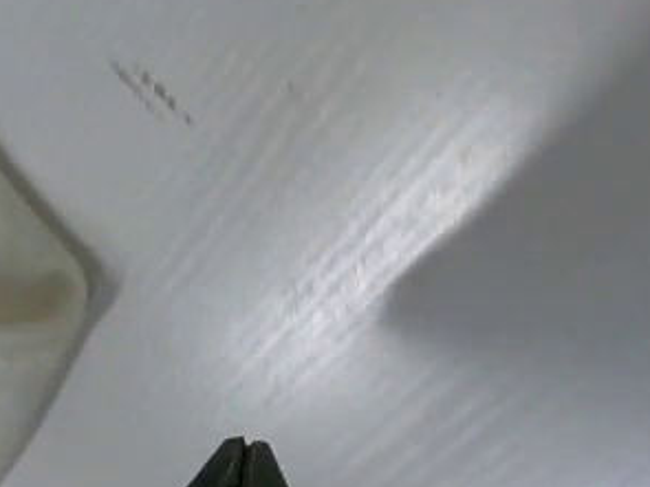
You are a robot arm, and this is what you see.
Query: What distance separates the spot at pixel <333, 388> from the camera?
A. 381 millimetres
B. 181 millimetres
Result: B
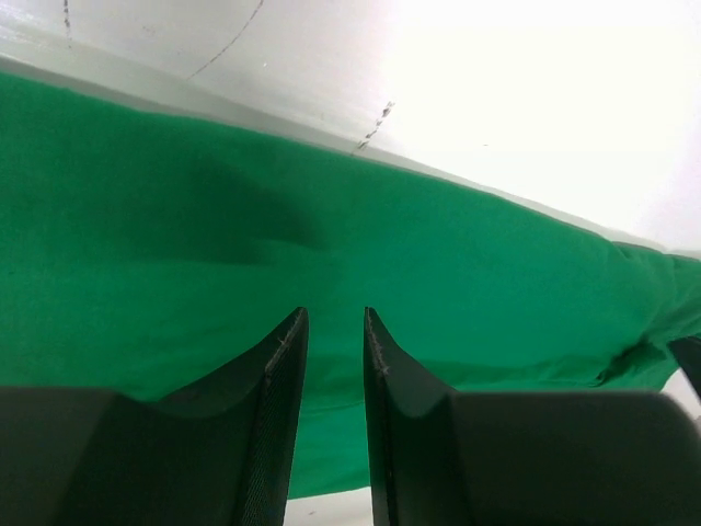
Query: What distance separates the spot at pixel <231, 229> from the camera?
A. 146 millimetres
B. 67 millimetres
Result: A
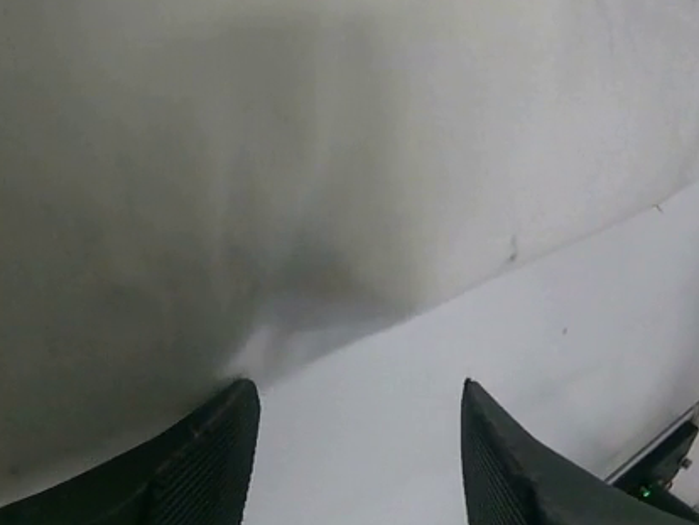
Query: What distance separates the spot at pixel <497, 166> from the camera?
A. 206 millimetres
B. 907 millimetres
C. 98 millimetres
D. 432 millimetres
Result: A
